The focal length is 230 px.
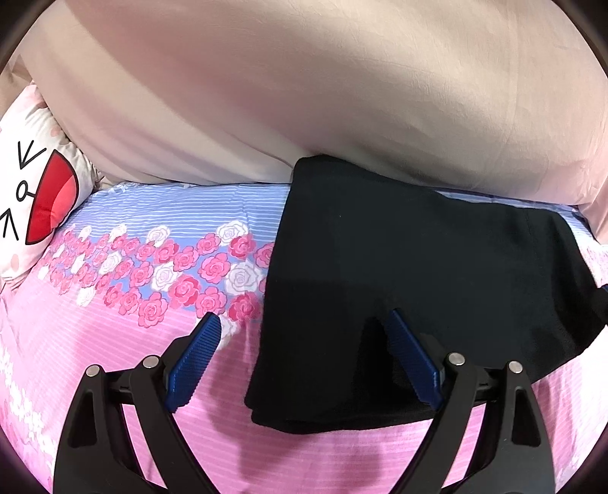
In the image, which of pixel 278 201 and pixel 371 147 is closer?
pixel 371 147

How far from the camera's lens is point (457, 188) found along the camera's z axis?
0.231m

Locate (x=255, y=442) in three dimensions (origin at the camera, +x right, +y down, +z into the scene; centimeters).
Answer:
(-3.0, 12.2, 10.4)

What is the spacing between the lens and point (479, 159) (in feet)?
0.545

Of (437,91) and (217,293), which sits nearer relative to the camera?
(437,91)

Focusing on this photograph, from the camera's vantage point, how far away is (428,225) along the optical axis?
17.1cm

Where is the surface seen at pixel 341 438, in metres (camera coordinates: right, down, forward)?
(0.023, 0.118, 0.105)

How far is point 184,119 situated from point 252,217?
13.7cm

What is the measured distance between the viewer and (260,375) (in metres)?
0.096

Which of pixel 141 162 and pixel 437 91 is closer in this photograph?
pixel 437 91

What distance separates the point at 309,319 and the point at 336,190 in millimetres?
118

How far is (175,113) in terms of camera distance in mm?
192

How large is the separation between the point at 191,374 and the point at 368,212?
0.525 ft

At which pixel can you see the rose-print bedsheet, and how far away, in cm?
(160, 266), 21.0 cm

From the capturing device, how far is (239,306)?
6.98 inches

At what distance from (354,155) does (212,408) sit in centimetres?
24.3

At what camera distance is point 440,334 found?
0.109 meters

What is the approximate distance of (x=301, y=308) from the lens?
119 mm
